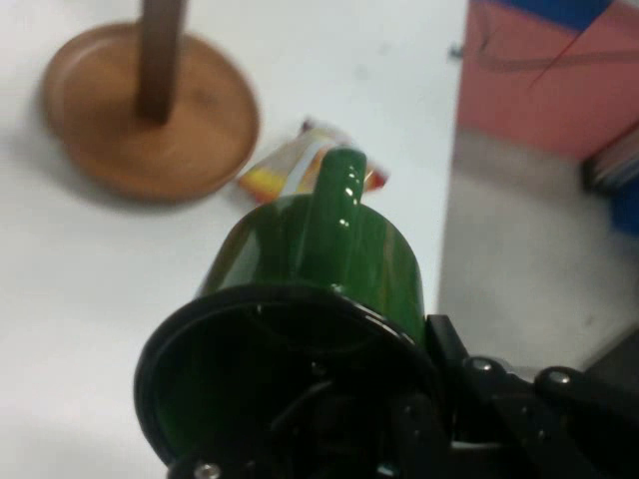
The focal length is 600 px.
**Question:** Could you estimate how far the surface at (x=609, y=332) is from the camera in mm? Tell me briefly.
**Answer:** Its depth is about 1230 mm.

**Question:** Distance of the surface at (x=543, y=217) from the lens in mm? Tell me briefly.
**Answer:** I'd estimate 1298 mm.

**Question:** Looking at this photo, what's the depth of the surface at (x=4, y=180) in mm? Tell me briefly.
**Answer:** I'd estimate 398 mm.

